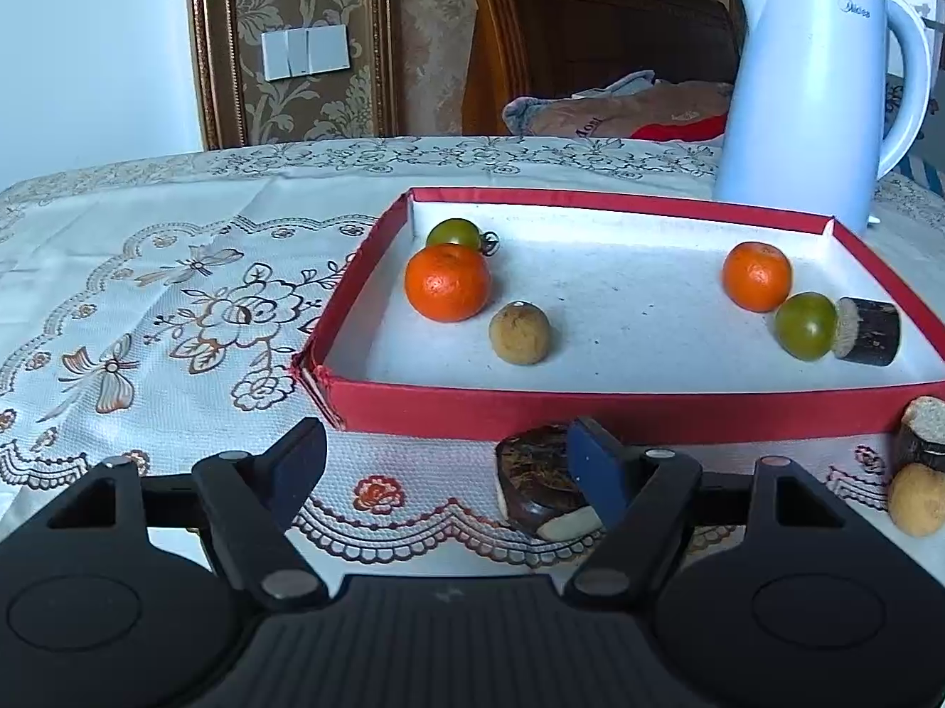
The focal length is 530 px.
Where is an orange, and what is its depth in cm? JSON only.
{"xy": [446, 277], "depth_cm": 25.6}
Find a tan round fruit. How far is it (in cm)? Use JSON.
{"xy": [518, 328], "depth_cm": 22.9}
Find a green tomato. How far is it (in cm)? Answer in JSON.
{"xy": [806, 318], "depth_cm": 22.0}
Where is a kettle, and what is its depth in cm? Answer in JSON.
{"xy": [806, 146], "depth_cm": 33.1}
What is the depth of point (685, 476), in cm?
8.6
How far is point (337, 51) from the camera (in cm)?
93.0
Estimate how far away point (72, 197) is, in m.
0.50
